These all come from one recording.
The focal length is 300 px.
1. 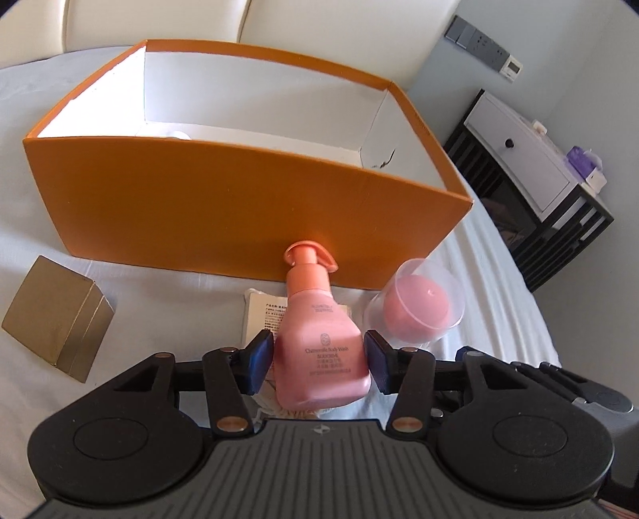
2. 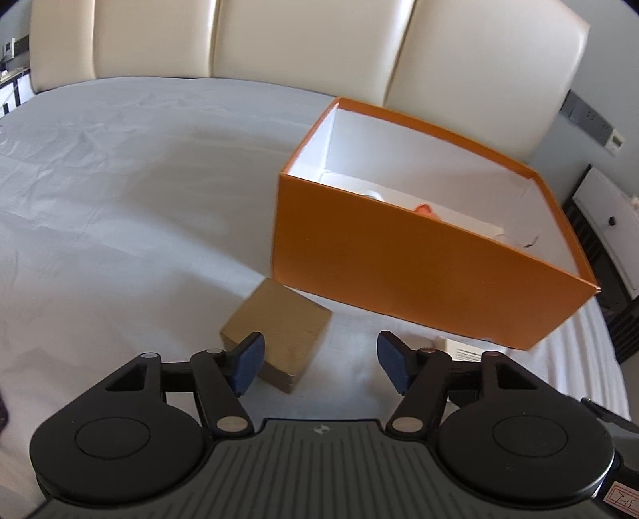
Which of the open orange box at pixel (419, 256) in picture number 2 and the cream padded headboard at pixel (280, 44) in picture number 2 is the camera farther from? The more distant is the cream padded headboard.
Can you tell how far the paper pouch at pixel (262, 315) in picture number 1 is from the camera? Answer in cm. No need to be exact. The depth is 18 centimetres.
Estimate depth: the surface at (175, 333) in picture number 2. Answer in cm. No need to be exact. It's 21 centimetres away.
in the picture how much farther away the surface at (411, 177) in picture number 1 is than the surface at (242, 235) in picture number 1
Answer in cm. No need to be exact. Around 7 centimetres, I think.
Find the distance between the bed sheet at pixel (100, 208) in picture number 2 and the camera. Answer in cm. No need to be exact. About 29 centimetres from the camera.
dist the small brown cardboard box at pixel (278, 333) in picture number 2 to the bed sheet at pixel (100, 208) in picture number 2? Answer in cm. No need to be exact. Just about 28 centimetres.
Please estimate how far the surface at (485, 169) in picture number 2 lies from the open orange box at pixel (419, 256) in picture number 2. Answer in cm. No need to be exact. About 23 centimetres, straight-line.
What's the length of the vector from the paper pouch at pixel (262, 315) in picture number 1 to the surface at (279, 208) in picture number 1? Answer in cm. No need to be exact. My estimate is 7 centimetres.
